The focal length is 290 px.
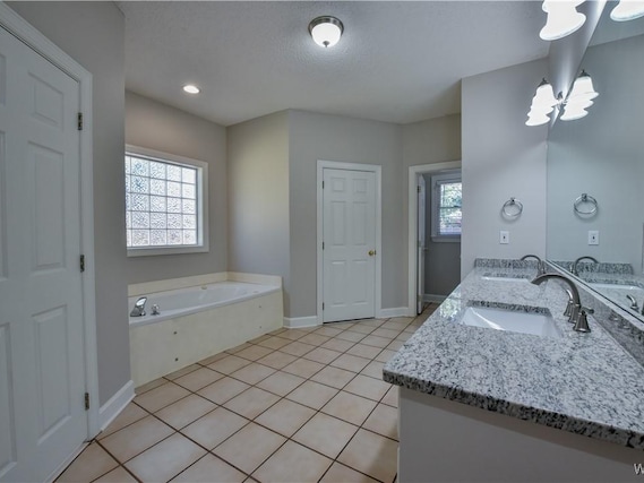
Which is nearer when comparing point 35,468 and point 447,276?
point 35,468

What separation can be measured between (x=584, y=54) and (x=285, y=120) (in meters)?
2.70

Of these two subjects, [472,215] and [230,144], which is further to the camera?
[230,144]

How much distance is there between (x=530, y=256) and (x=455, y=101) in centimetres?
187

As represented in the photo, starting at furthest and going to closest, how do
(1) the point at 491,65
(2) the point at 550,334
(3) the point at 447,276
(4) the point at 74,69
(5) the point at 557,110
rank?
(3) the point at 447,276 → (1) the point at 491,65 → (5) the point at 557,110 → (4) the point at 74,69 → (2) the point at 550,334

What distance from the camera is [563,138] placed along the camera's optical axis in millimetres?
1875

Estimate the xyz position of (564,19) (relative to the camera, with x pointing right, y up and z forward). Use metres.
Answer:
(1.00, 0.92, 1.18)

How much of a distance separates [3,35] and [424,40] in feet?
7.82

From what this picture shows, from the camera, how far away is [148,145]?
3.13 meters

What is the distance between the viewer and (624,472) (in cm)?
51

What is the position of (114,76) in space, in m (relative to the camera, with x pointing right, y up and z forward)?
(-1.31, 1.04, 1.83)

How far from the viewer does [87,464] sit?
1.44 meters

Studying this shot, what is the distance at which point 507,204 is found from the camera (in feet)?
7.99

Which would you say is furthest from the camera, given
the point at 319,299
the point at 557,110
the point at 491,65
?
the point at 319,299

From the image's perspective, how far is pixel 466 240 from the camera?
261 centimetres

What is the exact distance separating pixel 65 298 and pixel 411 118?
3752mm

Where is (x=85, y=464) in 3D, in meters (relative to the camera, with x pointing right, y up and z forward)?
(-1.18, -1.11, 1.44)

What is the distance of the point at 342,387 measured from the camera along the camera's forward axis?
2122mm

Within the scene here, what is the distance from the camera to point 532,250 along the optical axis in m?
2.35

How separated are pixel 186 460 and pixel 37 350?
2.86 feet

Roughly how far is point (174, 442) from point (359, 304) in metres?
2.54

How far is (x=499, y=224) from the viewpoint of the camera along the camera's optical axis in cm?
248

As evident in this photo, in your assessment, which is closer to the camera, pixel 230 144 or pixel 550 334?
pixel 550 334
